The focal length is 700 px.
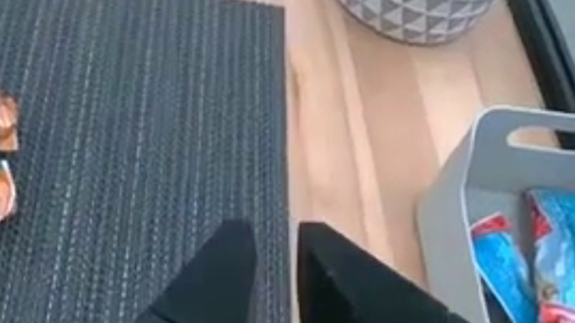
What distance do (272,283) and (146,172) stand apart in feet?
0.313

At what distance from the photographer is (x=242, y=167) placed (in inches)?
16.45

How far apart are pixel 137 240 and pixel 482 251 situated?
0.633 ft

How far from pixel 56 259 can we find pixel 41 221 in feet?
0.077

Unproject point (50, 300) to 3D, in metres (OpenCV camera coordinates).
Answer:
(-0.120, 0.071, 0.340)

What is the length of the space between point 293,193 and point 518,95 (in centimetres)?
20.2

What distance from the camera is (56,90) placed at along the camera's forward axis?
40.3 cm

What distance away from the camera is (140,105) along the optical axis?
41.7cm

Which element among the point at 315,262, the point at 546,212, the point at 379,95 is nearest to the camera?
the point at 315,262

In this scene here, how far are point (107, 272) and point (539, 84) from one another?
1.137 feet

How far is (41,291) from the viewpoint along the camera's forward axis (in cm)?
34.1

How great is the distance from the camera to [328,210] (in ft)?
1.386

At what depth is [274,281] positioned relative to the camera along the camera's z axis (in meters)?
0.388

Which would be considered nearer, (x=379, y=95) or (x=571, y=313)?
(x=571, y=313)

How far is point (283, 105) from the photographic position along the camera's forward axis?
45.2cm

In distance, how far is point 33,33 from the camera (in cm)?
41.8

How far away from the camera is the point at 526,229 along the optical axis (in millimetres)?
438

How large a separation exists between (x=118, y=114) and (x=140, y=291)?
11.1cm

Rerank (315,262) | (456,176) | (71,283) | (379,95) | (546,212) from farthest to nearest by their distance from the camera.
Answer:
1. (379,95)
2. (546,212)
3. (456,176)
4. (71,283)
5. (315,262)

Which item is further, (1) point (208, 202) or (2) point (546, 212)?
(2) point (546, 212)

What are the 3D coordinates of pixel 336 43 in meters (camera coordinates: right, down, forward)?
(0.033, -0.083, 0.495)

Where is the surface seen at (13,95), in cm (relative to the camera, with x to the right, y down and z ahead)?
(-16.1, -3.9, 39.2)
